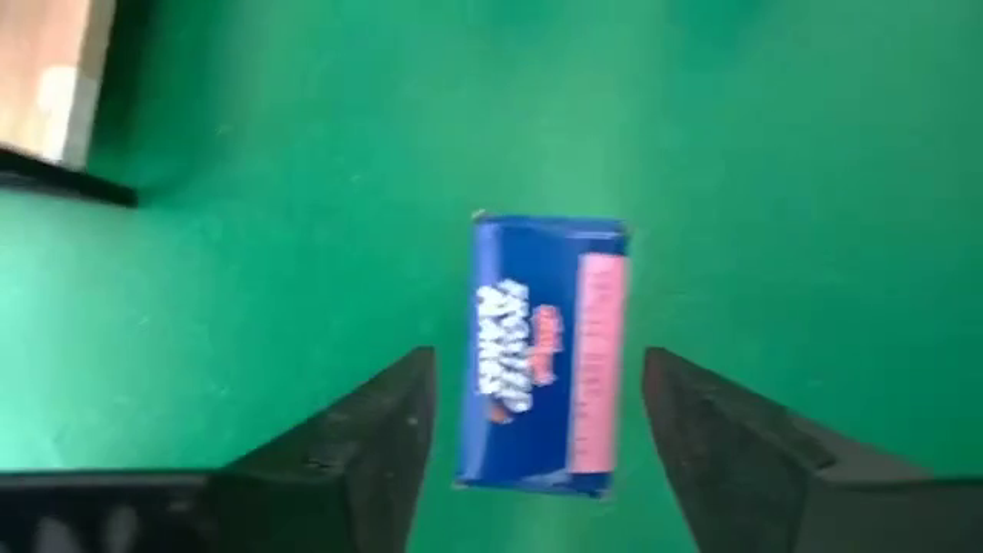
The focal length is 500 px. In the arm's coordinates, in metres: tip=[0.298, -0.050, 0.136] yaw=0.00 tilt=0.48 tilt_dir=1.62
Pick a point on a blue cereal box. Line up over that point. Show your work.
Blue cereal box: at (550, 263)
Spot straight below the gripper: (536, 364)
Error right in the picture ~ 0.004 m
Error up in the picture ~ 0.027 m
Picture right, in the arm's axes = (cos(yaw), sin(yaw)) = (cos(0.00), sin(0.00)) = (1.000, 0.000)
Picture up, in the arm's axes = (-sin(yaw), cos(yaw)) = (0.000, 1.000)
Move = error right * picture right + error up * picture up = 0.004 * (1.000, 0.000) + 0.027 * (0.000, 1.000) = (0.004, 0.027) m
Target = tip + move = (0.298, -0.050) + (0.004, 0.027) = (0.302, -0.023) m
Distance to move = sqrt(0.004**2 + 0.027**2) = 0.027 m
Lined up to begin with (within 0.02 m)? 0.027 >= 0.02, so no
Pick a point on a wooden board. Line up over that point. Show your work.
Wooden board: at (52, 29)
Spot straight below the gripper: (536, 364)
Error right in the picture ~ -0.212 m
Error up in the picture ~ 0.147 m
Picture right, in the arm's axes = (cos(yaw), sin(yaw)) = (cos(0.00), sin(0.00)) = (1.000, 0.000)
Picture up, in the arm's axes = (-sin(yaw), cos(yaw)) = (0.000, 1.000)
Move = error right * picture right + error up * picture up = -0.212 * (1.000, 0.000) + 0.147 * (0.000, 1.000) = (-0.212, 0.147) m
Target = tip + move = (0.298, -0.050) + (-0.212, 0.147) = (0.086, 0.097) m
Distance to move = sqrt((-0.212)**2 + 0.147**2) = 0.258 m
Lined up to begin with (within 0.02 m)? 0.258 >= 0.02, so no
